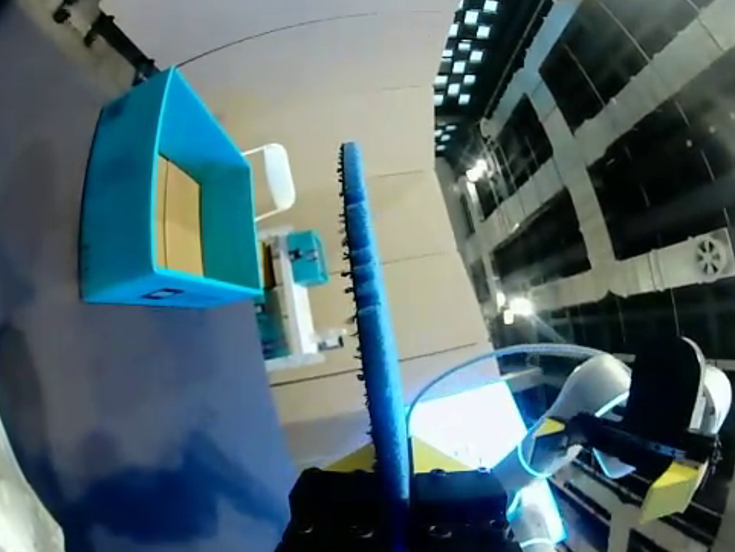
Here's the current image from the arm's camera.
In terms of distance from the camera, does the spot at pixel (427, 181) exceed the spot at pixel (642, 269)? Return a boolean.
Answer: false
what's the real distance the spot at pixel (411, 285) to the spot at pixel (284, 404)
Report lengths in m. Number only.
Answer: 1.24
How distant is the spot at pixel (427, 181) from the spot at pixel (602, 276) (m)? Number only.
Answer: 3.47
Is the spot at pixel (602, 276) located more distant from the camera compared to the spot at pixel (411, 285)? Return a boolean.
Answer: true
